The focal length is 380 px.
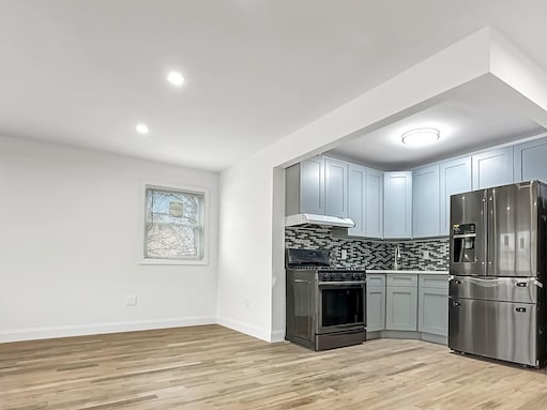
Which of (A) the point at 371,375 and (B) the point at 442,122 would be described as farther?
(B) the point at 442,122

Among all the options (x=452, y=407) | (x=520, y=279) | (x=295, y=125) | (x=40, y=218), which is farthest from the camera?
(x=40, y=218)

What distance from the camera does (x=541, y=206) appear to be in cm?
354

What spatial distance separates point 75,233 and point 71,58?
2.90 m

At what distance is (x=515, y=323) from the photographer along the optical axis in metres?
3.46

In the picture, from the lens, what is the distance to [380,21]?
2468 mm

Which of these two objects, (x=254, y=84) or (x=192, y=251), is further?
(x=192, y=251)

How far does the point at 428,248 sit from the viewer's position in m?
5.50

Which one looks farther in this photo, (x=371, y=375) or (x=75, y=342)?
(x=75, y=342)

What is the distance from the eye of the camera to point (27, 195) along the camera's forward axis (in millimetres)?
5089

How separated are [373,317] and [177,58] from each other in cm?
375

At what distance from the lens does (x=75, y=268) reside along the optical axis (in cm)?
526

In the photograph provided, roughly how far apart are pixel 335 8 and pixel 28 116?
3612 millimetres

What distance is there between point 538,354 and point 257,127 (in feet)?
11.9

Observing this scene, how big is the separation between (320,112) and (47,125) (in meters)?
3.16

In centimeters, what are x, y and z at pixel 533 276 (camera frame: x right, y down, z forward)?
(242, 67, 340)

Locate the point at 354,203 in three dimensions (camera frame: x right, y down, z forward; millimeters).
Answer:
(1144, -12, 5313)

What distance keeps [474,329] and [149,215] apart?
15.3 feet

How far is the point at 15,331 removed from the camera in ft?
15.8

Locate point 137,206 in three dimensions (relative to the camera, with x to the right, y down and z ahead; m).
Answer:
(-1.99, 0.02, 5.80)

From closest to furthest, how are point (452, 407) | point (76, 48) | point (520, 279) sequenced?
point (452, 407)
point (76, 48)
point (520, 279)

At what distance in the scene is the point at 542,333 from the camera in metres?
3.37

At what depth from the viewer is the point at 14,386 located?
10.0ft
